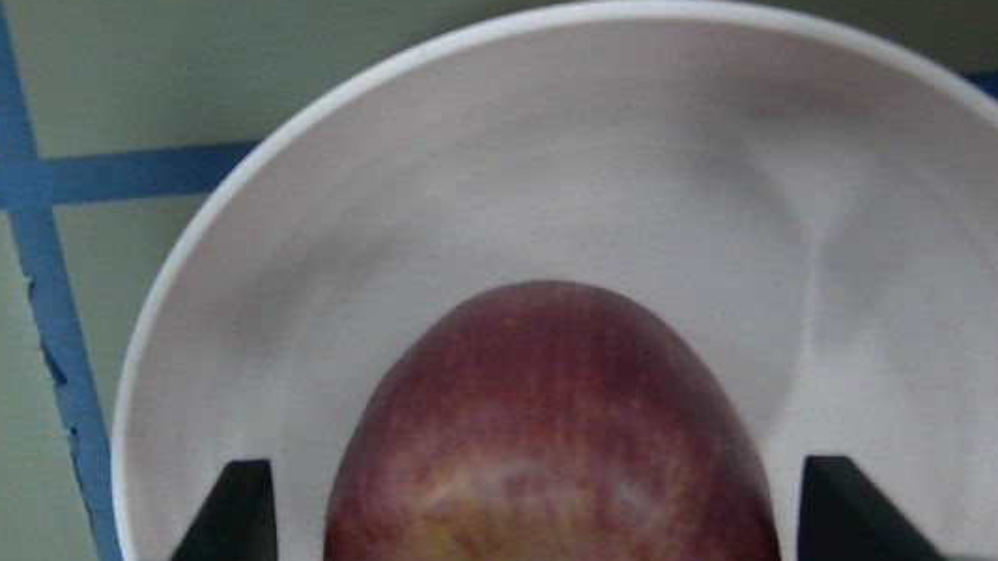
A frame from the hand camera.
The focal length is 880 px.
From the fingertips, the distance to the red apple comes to 3.9 centimeters.
